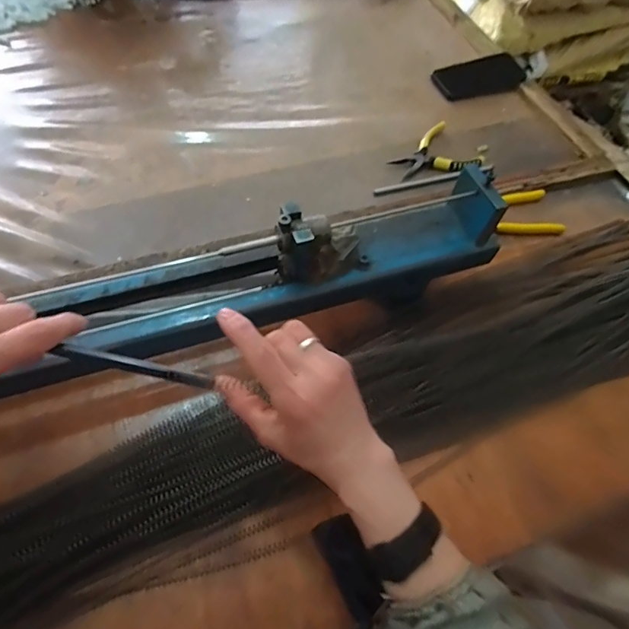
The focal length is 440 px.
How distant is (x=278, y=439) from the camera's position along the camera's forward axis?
321mm

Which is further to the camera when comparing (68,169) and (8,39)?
(8,39)

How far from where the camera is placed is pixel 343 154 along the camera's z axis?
27.53 inches

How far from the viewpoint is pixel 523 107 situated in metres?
0.807

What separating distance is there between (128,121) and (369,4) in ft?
2.013

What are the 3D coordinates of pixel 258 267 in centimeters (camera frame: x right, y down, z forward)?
(-6.2, -5.3, 49.9)

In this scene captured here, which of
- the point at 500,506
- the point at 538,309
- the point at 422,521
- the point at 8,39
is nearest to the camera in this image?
the point at 422,521

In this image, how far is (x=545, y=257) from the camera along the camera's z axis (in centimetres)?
62.2

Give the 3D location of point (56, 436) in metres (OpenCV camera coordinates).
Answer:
(-0.262, 0.125, 0.450)

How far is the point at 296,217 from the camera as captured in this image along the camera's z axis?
42.9 centimetres

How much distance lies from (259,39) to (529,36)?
44.78 inches

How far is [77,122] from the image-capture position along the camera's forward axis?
686 millimetres

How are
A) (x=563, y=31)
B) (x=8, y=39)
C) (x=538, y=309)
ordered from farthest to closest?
(x=563, y=31) → (x=8, y=39) → (x=538, y=309)

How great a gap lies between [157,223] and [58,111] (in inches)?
11.23

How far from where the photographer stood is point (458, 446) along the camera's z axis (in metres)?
0.477

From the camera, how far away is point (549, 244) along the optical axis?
63.5cm

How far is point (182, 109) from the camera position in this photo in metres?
0.719

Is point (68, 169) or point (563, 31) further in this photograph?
point (563, 31)

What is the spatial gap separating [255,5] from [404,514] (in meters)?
1.039

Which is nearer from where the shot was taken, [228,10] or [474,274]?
[474,274]

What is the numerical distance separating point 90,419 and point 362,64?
772 mm

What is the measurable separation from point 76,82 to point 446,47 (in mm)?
674

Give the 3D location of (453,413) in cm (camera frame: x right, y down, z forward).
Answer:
(15.5, 11.0, 49.2)
